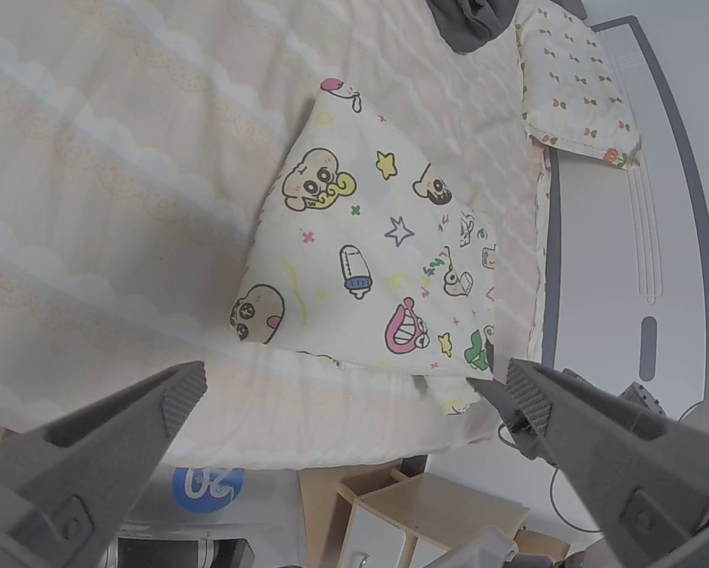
How far back from the lens is the point at (578, 258)? Roughly is fine. Answer: 0.80 m
Can you tell how far the point at (560, 122) is from the camera? Roughly is fine. Answer: 0.68 m
Checking: how far is the point at (403, 341) from my camera right now? Roughly is fine. Answer: 0.24 m
What's the length of the vector from the point at (509, 206) to the point at (578, 258)? Roughly is fine. Answer: 0.40 m
